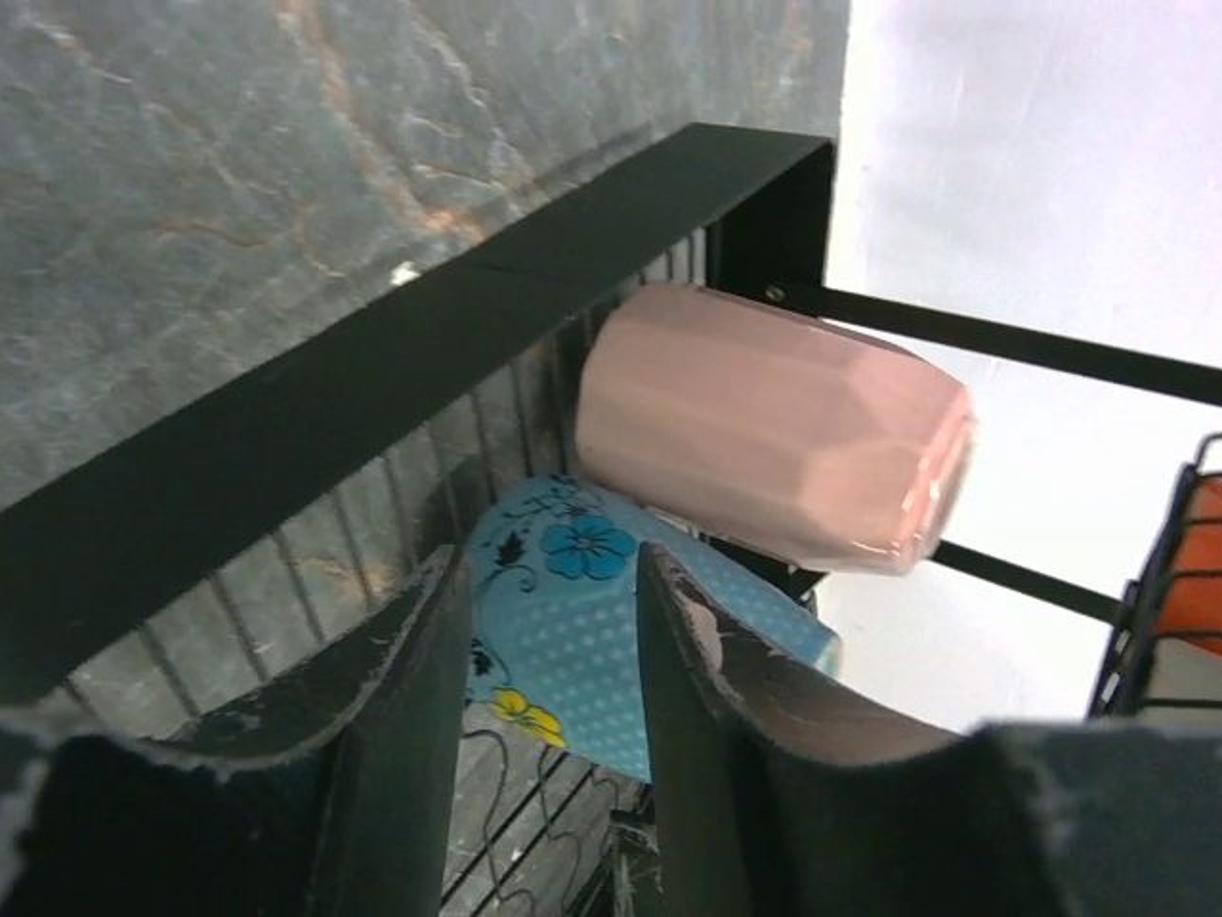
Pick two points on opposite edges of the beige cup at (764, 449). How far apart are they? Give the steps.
Actual size ≈ 7.9 cm
Edge pixels: (734, 542), (809, 317)
Apparent size = sqrt((809 - 734)^2 + (542 - 317)^2) = 237 px
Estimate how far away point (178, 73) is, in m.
0.166
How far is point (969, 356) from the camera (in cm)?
52.7
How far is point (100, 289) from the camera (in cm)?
16.7
